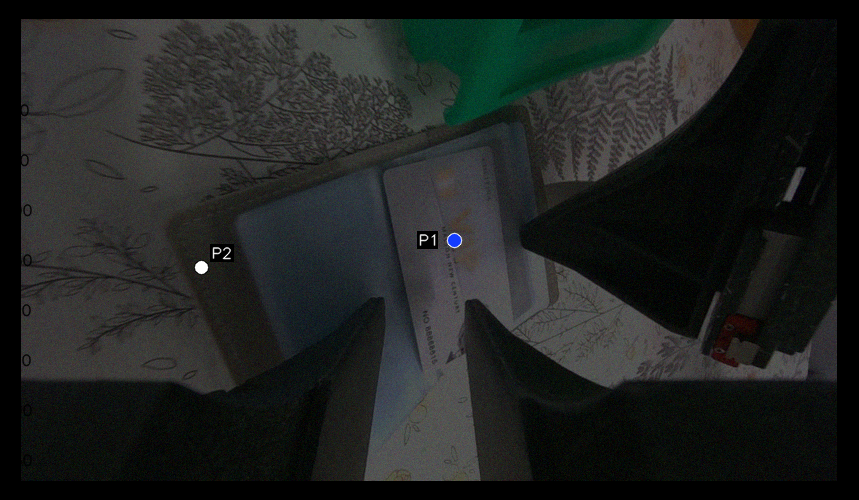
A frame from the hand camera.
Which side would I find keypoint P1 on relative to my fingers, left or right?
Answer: Right
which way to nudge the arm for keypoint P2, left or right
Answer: Left
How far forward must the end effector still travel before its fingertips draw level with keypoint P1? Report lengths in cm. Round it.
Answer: Approx. 4 cm
